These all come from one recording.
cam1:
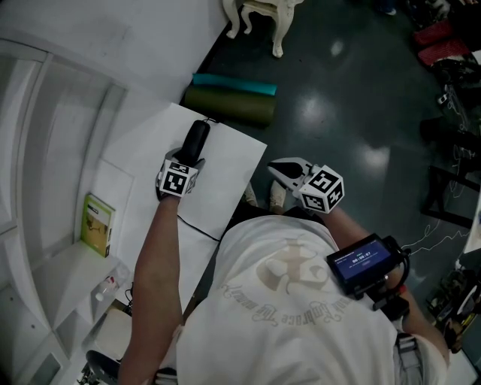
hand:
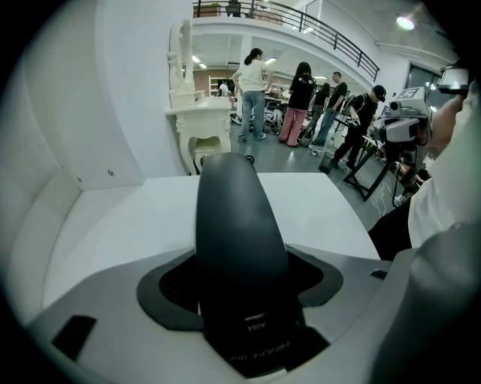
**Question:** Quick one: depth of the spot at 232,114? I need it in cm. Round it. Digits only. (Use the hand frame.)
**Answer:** 297

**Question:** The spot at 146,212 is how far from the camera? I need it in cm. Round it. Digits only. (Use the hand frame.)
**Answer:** 13

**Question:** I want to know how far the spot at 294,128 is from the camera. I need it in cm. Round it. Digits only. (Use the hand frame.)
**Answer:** 179

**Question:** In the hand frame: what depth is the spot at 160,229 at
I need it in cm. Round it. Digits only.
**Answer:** 12

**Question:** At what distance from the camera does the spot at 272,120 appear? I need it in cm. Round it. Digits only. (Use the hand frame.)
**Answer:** 289

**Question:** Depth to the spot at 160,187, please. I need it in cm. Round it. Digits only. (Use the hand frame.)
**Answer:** 16

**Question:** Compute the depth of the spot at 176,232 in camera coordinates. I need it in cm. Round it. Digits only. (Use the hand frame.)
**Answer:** 12

